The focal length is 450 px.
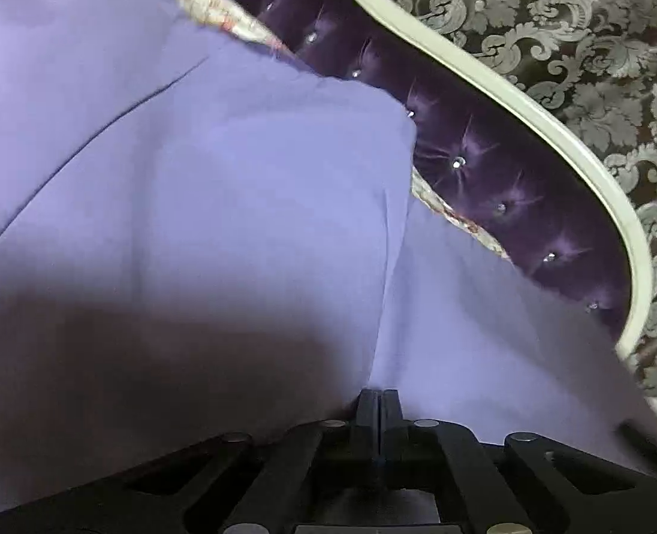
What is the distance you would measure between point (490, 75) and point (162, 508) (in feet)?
2.02

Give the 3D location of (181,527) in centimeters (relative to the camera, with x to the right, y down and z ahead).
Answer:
(-2.5, 4.0, 5.9)

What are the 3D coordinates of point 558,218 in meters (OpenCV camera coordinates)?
(0.297, -0.068, 0.522)

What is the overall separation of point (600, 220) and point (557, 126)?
0.465ft

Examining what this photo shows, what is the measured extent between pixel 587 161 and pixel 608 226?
9.4cm

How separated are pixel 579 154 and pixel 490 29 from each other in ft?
0.71

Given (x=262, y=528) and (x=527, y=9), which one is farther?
(x=527, y=9)

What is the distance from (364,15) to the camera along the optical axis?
56.5cm

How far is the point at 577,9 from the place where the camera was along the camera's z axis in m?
0.44

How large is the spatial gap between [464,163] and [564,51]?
0.712ft

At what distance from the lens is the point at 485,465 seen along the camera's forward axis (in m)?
0.07

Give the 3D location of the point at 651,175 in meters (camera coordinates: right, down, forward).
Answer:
(0.446, -0.139, 0.491)

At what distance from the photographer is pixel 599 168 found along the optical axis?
1.679 feet

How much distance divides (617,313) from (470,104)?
14.12 inches

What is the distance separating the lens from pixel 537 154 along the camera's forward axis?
522mm

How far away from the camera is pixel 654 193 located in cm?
50.4

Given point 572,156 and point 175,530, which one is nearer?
point 175,530

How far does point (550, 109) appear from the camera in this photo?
0.57 metres

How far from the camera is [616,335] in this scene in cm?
54.2

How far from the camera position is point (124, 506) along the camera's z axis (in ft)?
0.20
